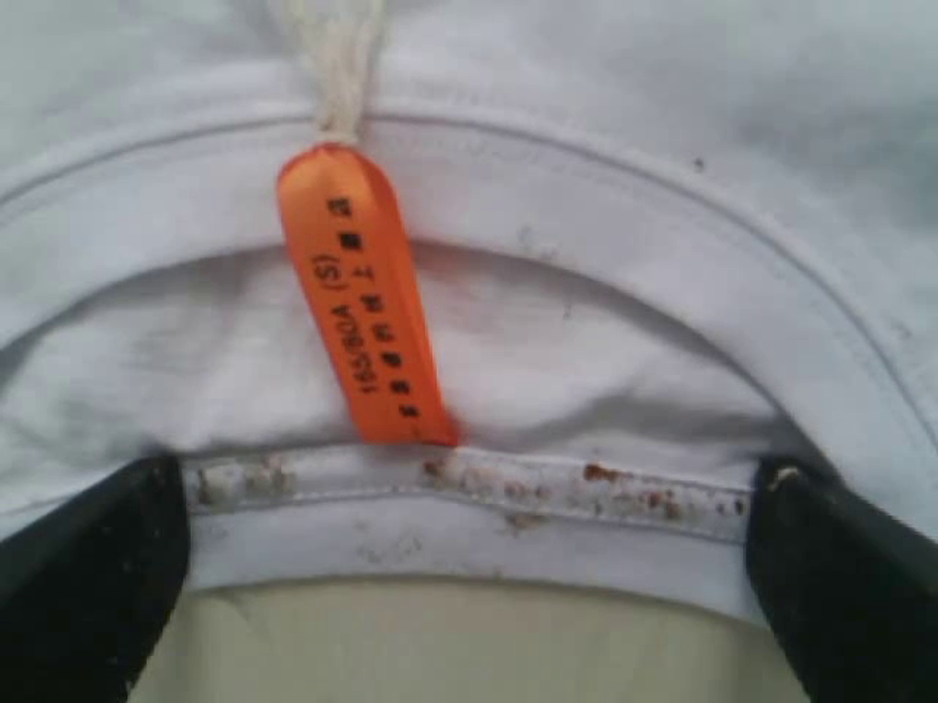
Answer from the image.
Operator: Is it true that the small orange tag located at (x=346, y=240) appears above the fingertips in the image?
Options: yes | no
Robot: yes
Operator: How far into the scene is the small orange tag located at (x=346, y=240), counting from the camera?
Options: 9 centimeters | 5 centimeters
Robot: 9 centimeters
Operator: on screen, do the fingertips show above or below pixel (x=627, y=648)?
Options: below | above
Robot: above
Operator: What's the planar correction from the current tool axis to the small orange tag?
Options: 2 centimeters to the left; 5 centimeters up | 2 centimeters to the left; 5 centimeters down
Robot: 2 centimeters to the left; 5 centimeters up
